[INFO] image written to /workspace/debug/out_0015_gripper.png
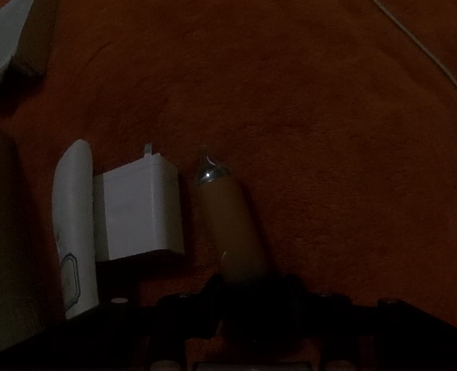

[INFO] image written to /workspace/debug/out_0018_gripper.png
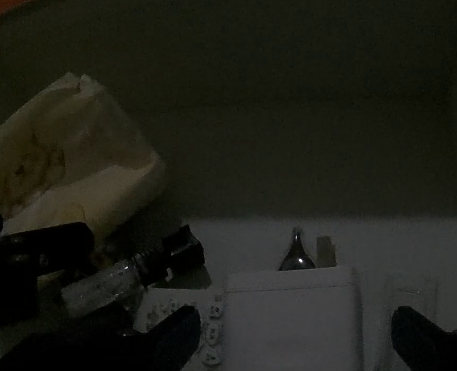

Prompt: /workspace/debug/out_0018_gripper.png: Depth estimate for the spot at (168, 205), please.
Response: I'd say 27.0 cm.

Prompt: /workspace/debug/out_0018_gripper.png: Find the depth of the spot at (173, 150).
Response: I'd estimate 29.2 cm.

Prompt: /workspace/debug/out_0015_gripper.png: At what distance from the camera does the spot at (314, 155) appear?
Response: Maybe 17.5 cm.

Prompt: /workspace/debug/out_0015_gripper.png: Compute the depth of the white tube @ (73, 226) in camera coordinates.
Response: It's about 14.6 cm away.

